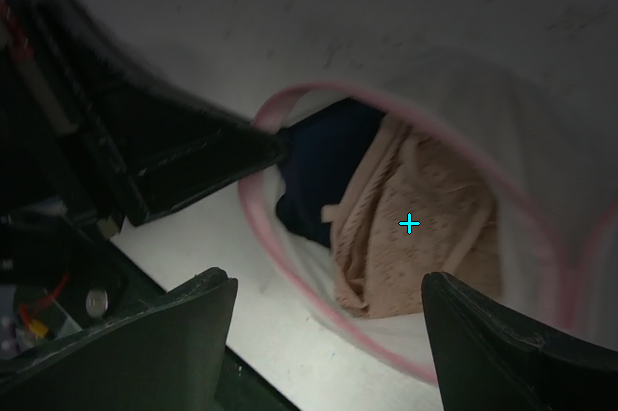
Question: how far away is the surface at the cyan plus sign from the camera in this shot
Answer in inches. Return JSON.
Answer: {"estimate_in": 8}

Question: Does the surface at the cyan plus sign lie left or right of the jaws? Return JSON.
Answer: {"estimate": "right"}

